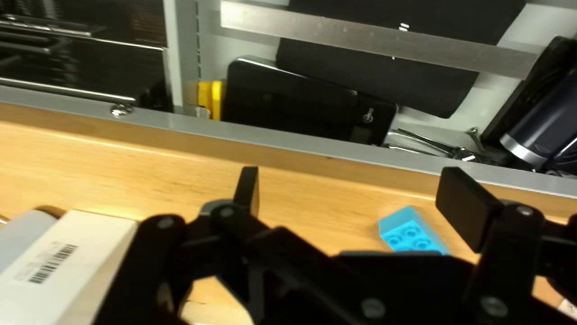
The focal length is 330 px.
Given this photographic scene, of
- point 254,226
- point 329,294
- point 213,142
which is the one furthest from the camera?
point 213,142

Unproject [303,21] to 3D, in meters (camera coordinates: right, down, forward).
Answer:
(0.014, -0.153, 0.355)

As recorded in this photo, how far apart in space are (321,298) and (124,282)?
4.8cm

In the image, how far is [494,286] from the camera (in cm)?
7.2

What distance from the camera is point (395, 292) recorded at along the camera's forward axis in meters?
0.080

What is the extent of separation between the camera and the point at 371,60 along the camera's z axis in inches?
14.41

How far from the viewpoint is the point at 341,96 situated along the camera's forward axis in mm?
388

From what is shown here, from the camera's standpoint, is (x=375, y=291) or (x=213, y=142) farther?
(x=213, y=142)

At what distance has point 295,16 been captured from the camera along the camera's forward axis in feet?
1.161

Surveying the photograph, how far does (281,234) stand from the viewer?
94mm

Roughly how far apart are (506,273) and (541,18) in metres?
0.392

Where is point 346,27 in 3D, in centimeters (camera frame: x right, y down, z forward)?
(6.0, -14.5, 35.0)

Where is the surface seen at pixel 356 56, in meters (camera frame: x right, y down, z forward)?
(0.074, -0.120, 0.367)

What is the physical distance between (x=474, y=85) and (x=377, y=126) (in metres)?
0.118

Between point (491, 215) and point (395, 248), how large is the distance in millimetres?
190

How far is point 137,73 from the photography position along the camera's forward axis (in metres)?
0.388

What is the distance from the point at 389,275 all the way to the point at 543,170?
1.199 ft

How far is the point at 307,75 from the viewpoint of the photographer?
385 mm

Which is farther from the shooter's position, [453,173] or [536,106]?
[536,106]

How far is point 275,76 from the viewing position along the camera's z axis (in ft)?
1.278

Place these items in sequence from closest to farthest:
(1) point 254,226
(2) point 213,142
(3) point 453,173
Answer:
(1) point 254,226 → (3) point 453,173 → (2) point 213,142

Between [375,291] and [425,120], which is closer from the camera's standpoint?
[375,291]
